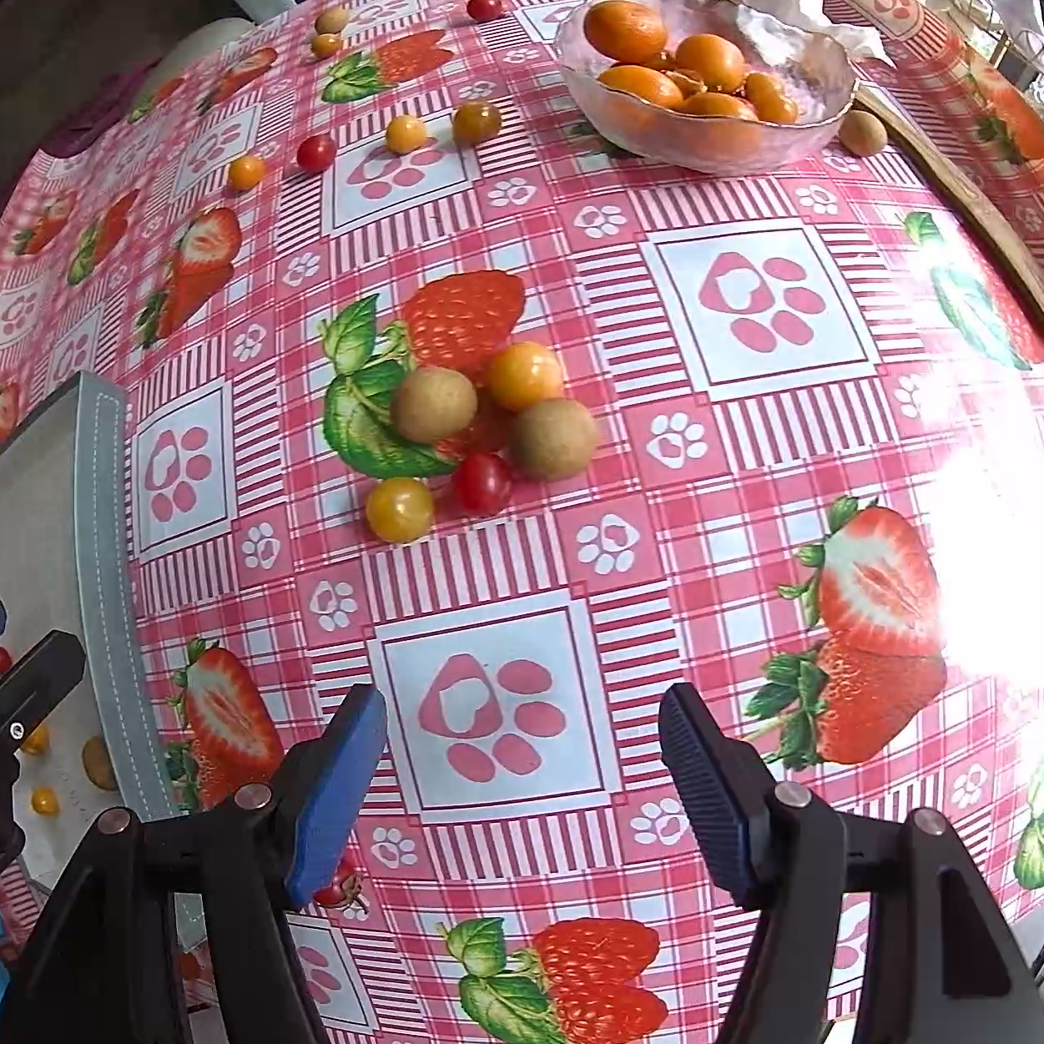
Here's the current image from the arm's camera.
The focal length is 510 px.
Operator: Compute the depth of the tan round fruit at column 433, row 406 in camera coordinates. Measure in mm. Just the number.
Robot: 149
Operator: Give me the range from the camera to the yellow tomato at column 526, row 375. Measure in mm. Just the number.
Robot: 147
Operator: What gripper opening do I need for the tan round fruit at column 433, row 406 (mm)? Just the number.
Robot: 27
